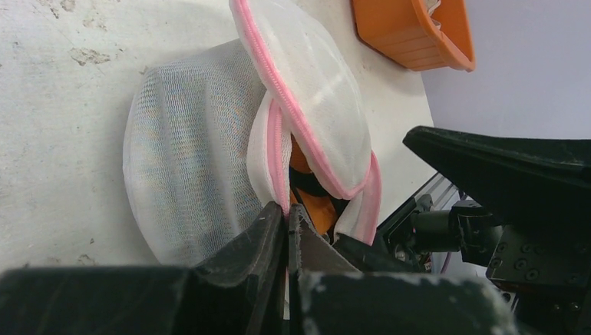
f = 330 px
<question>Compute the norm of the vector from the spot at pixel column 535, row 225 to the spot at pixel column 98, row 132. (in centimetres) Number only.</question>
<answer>24.9</answer>
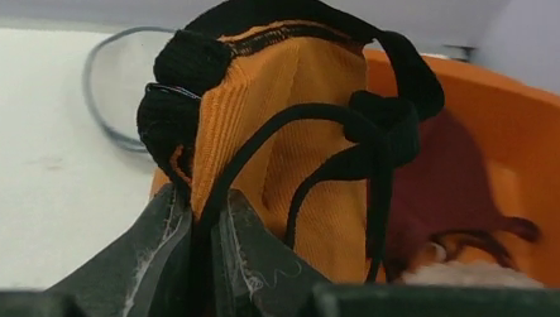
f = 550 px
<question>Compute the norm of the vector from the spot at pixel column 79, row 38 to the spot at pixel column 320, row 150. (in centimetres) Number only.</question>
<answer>59.3</answer>
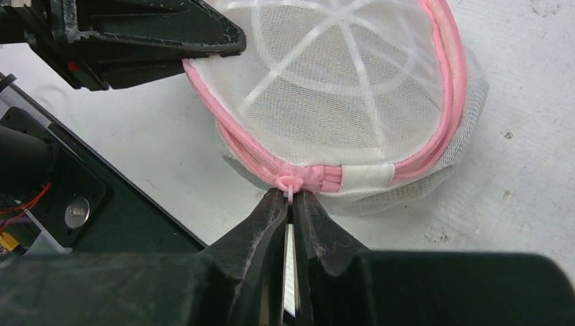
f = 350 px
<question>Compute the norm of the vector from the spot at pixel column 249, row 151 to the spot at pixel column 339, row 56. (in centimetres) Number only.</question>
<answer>6.4</answer>
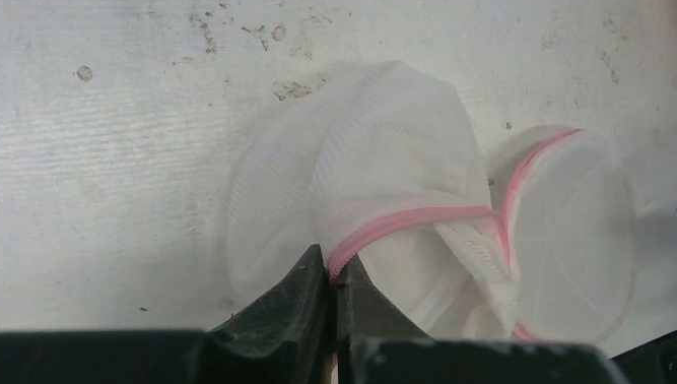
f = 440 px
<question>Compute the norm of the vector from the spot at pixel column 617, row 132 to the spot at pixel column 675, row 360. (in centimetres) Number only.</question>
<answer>20.1</answer>
